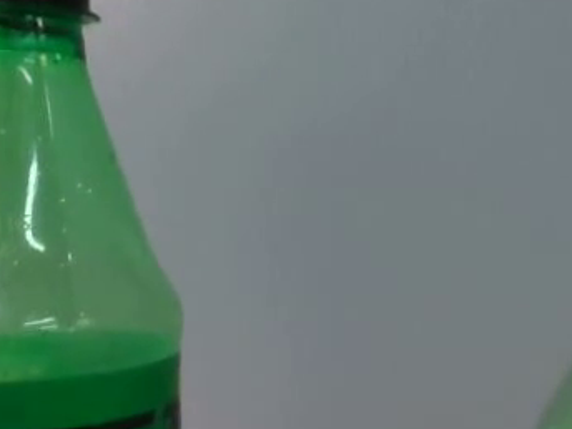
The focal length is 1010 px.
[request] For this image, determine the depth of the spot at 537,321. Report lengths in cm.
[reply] The spot at 537,321 is at a depth of 30.4 cm.
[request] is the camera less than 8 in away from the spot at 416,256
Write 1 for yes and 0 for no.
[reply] 0
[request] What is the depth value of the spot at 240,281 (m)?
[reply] Measured from the camera, the spot at 240,281 is 0.383 m away.
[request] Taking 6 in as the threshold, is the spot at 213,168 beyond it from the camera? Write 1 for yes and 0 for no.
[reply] 1
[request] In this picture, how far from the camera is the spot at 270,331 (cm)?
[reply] Along the camera's viewing axis, the spot at 270,331 is 37.5 cm out.
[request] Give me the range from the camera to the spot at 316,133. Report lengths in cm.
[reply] In camera coordinates, the spot at 316,133 has a depth of 35.6 cm.
